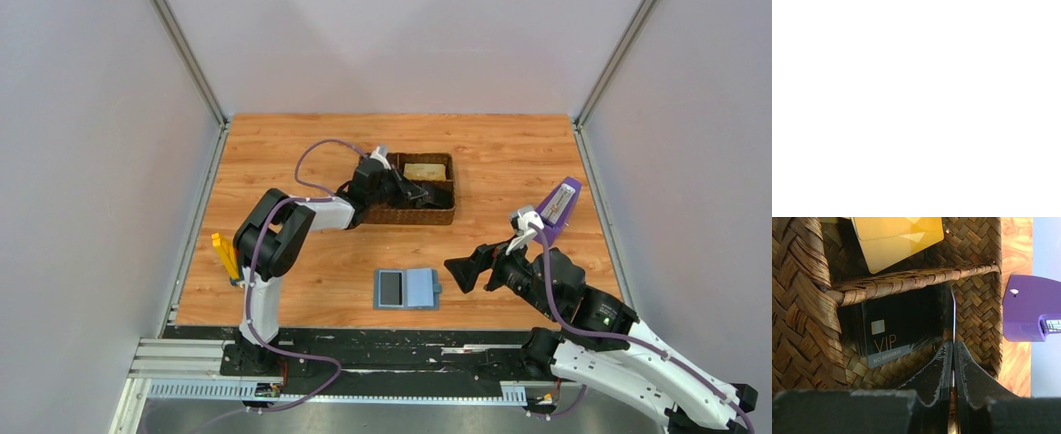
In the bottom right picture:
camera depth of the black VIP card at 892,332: 7.1 in
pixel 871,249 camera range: 6.0 in
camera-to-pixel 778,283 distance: 3.7 in
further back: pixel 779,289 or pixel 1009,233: Pixel 1009,233
